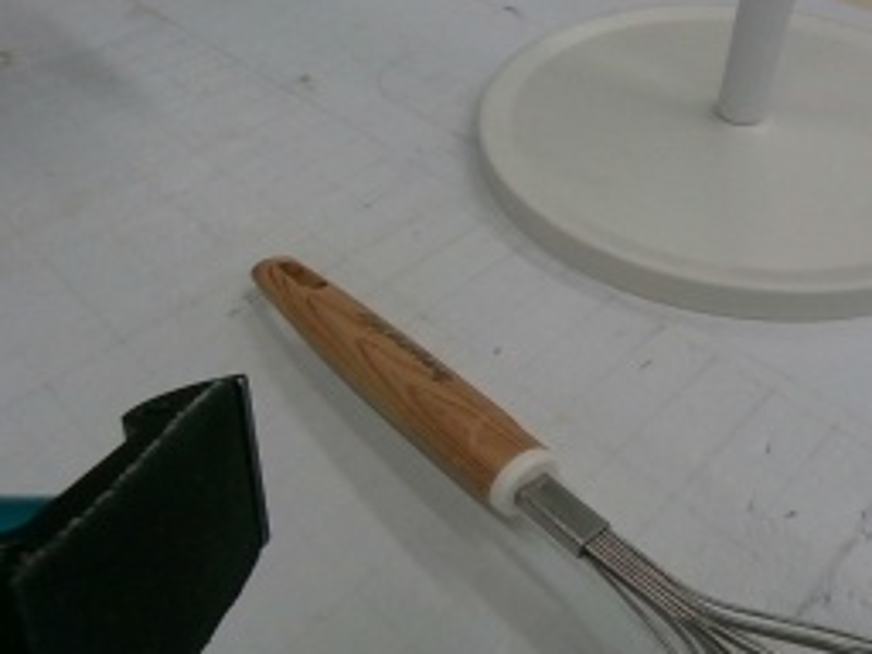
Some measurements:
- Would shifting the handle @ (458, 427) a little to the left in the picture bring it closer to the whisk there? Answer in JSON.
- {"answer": "no"}
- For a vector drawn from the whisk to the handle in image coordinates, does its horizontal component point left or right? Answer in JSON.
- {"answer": "left"}
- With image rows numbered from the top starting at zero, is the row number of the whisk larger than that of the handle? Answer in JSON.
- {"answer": "yes"}
